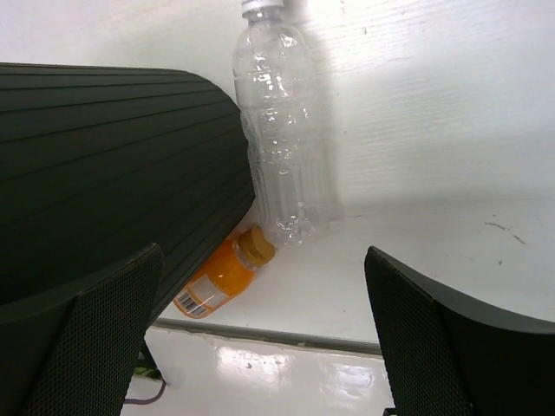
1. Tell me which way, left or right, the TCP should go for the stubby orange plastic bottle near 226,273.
left
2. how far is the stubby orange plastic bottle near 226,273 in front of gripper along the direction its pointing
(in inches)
3.5 in
